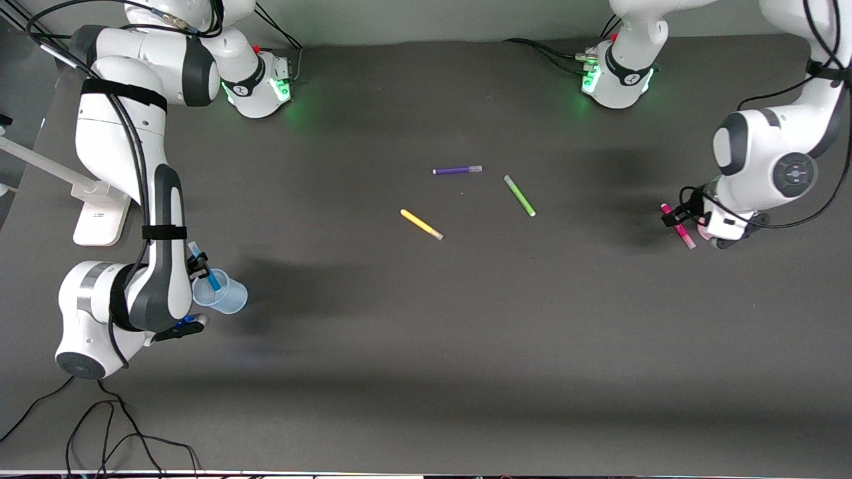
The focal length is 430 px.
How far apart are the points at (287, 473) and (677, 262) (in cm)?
102.6
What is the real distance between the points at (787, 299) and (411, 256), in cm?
89.3
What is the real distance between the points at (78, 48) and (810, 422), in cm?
154.0
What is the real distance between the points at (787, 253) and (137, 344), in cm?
140.1
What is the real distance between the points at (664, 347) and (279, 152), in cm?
110.2
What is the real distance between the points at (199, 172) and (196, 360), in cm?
52.0
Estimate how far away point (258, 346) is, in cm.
103.8
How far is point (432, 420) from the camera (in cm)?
96.6
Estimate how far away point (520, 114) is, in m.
1.233
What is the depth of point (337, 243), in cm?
112.2
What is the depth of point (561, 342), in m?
1.012
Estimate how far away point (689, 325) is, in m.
1.009
